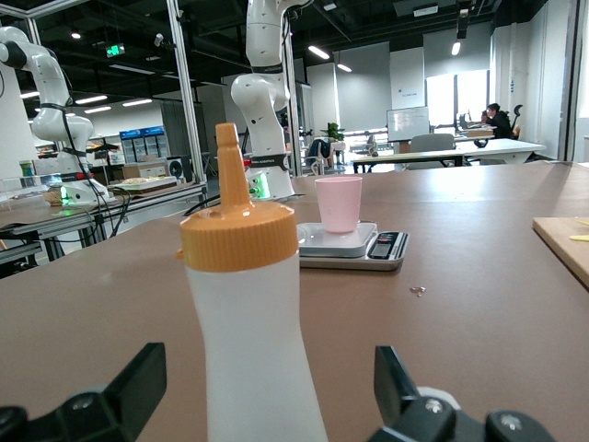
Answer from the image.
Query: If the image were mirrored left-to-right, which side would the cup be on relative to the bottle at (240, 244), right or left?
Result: Left.
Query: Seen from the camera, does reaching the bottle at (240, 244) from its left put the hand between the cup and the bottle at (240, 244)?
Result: No.
